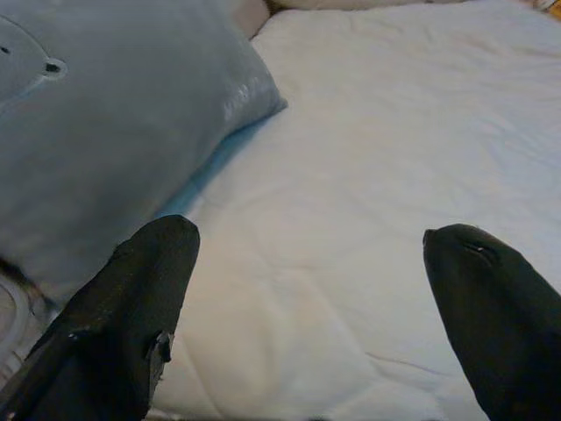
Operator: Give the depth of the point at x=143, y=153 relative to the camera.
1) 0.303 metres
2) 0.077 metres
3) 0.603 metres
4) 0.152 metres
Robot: 1)
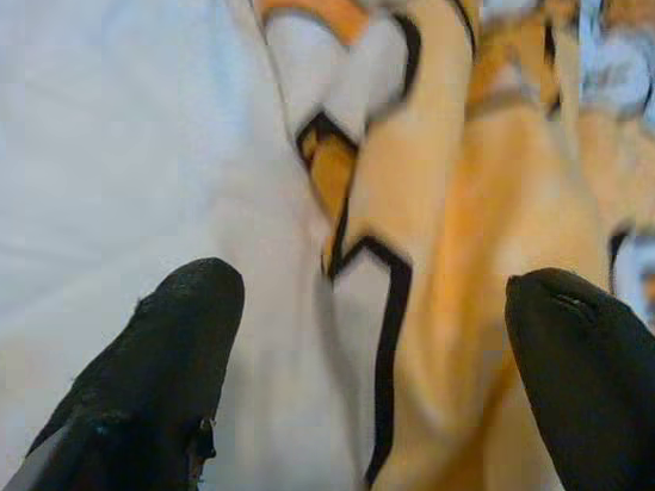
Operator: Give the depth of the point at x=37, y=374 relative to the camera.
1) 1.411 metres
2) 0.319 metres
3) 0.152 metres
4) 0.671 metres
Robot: 3)
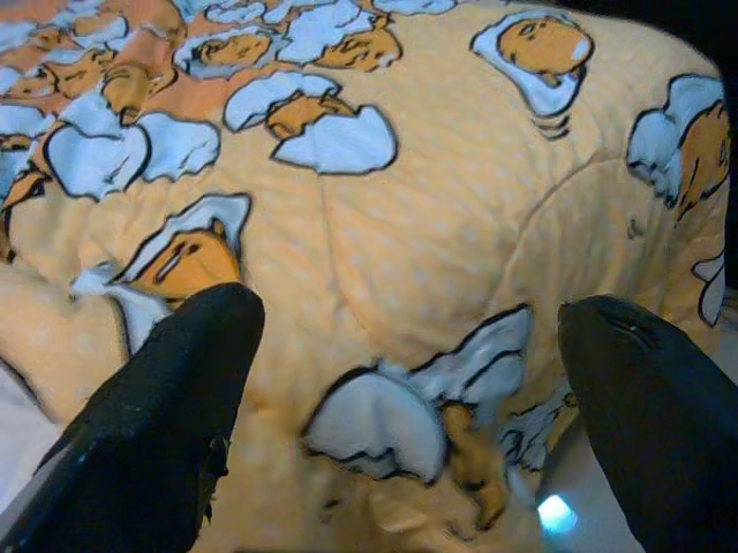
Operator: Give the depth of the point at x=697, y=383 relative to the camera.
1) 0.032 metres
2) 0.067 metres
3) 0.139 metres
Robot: 2)
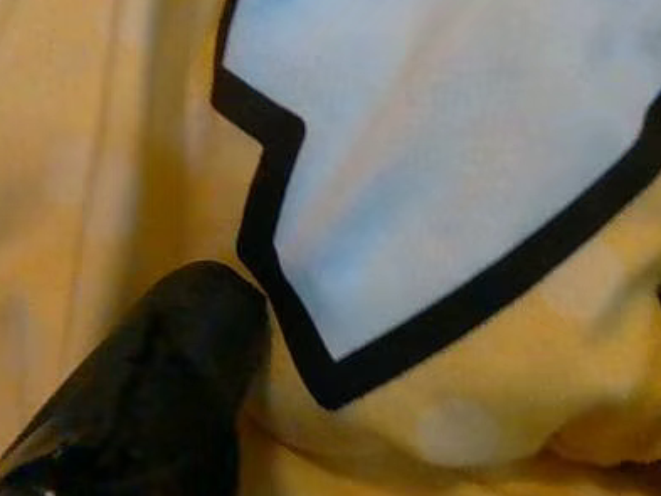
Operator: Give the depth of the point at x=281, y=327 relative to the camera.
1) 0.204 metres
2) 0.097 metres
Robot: 2)
